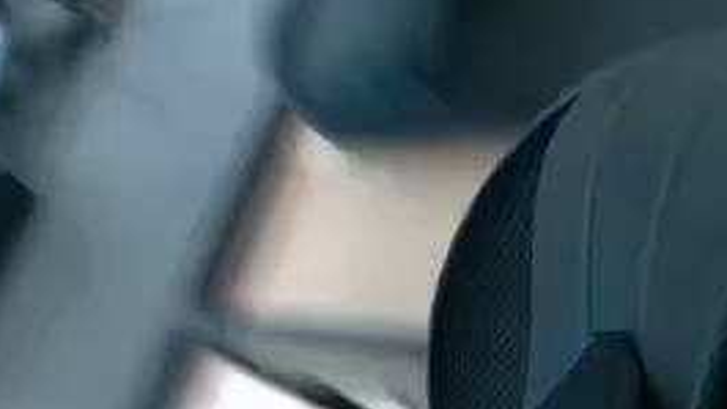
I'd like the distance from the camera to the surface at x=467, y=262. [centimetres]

15.1

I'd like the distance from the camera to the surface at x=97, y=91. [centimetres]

262.3

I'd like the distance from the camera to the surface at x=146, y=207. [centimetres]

223.3

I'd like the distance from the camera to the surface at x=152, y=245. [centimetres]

214.9

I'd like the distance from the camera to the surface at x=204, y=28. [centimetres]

245.6

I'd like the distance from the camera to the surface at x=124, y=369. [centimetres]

200.4

